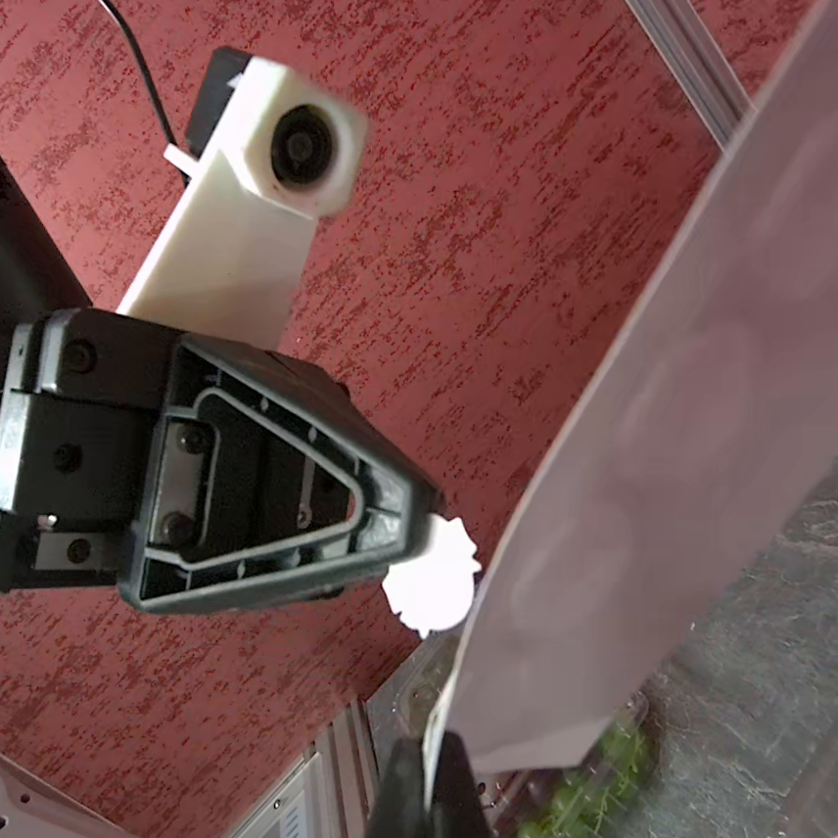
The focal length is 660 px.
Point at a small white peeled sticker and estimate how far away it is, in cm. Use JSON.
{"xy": [429, 585], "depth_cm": 13.2}
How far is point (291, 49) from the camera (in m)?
0.624
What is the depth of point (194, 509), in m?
0.165
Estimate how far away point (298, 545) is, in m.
0.144
